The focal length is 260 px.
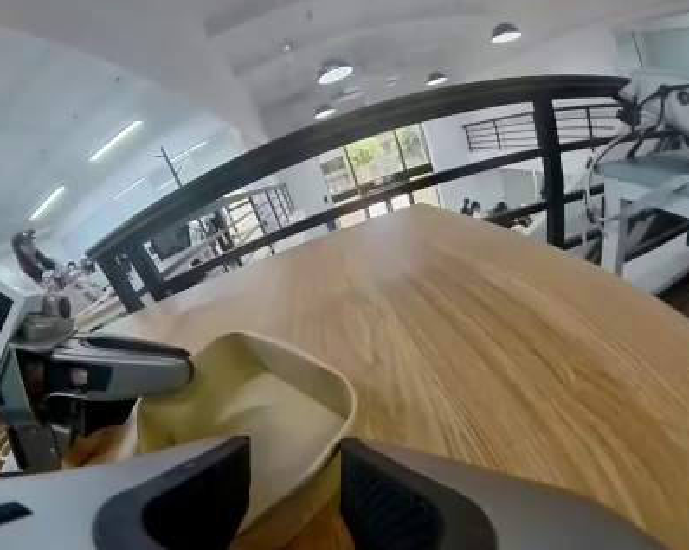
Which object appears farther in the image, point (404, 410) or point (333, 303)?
point (333, 303)

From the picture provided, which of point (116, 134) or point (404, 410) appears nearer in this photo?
point (404, 410)

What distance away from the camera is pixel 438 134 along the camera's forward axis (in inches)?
237.99

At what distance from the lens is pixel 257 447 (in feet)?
0.416

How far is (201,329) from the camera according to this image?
1.151 ft

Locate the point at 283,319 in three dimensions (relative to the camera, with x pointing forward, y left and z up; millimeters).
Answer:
(306, 74, -53)

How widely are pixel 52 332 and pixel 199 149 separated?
5496 millimetres

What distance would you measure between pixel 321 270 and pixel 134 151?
5.385m

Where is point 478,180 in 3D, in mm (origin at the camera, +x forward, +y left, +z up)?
(5861, -3119, 2205)

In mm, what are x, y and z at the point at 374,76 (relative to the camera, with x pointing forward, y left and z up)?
(5245, -793, 4354)

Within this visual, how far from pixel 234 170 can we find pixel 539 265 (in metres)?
0.663

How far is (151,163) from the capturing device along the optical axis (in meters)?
4.040

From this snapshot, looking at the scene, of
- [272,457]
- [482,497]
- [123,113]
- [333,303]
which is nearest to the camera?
[482,497]

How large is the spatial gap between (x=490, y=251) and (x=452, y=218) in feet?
0.547

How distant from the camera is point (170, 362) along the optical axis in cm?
15.7

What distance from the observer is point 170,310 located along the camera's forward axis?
49.8 centimetres

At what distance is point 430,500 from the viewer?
0.049 metres

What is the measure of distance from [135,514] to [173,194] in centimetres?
78.2

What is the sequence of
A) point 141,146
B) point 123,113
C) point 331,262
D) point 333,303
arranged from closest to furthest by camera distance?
point 333,303, point 331,262, point 123,113, point 141,146

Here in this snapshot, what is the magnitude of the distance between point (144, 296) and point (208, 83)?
10.817 ft

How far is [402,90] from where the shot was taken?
5.853 m

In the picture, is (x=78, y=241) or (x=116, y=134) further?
(x=78, y=241)

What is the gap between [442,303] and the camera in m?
0.244
